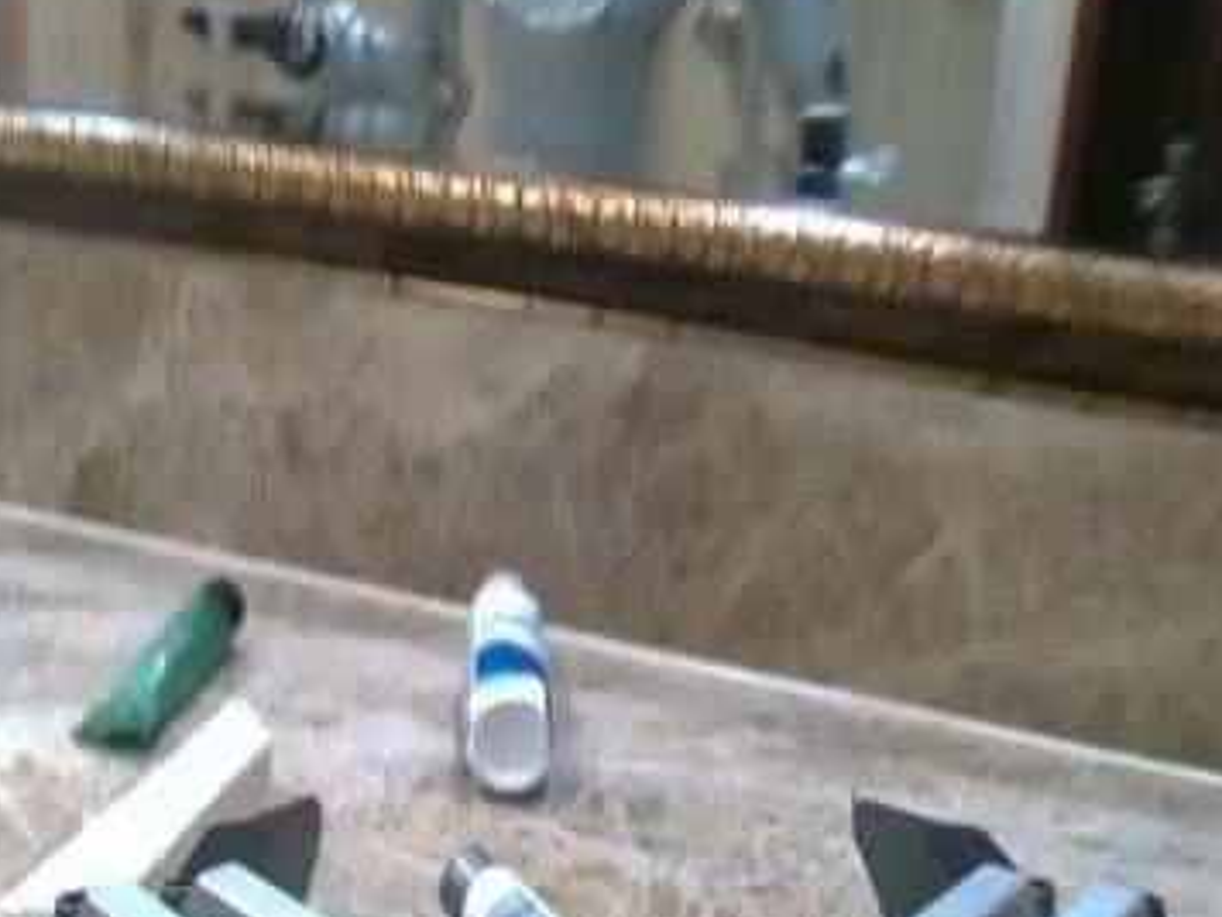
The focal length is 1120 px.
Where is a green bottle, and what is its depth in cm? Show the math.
Location: (159, 685)
Edge pixels: (104, 746), (238, 594)
Apparent size = sqrt((238 - 104)^2 + (746 - 594)^2) = 203 px
Physical size ≈ 9.0 cm
Distance = focal length * physical size / apparent size = 1120 * 9.0 / 203 = 49.7 cm
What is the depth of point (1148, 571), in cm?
52.1
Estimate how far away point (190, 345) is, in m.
0.62
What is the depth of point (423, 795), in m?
0.45
